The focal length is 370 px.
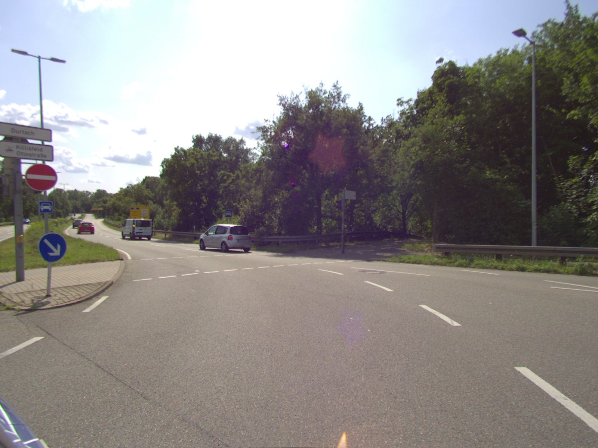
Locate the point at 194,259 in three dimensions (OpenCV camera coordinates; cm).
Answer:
(-461, 151, 1643)

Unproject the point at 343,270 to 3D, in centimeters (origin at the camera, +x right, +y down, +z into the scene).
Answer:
(144, 148, 1210)

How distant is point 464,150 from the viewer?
18388mm

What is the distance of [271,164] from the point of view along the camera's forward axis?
932 inches

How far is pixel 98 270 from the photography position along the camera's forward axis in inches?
481

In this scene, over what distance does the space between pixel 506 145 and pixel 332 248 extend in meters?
14.3

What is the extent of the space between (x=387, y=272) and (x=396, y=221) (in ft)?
99.2

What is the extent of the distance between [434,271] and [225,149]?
192ft

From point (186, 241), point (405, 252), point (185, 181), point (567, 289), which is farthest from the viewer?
point (185, 181)

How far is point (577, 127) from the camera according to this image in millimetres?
21874

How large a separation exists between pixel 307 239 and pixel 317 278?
44.2 feet

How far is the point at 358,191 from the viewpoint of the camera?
82.6 feet

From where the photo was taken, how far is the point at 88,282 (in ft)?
31.8

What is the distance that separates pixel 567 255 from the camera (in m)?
12.2

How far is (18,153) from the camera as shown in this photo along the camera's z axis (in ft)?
33.0

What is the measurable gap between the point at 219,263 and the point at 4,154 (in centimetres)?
737

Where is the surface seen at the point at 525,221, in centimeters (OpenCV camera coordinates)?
(1025, -12, 1693)

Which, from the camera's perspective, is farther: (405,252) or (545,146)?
(545,146)

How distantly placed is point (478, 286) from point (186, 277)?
25.3 feet

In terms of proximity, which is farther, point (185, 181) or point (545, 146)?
point (185, 181)

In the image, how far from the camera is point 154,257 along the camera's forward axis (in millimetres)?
17313

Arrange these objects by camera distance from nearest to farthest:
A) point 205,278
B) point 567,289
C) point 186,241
point 567,289, point 205,278, point 186,241

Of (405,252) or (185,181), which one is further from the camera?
(185,181)
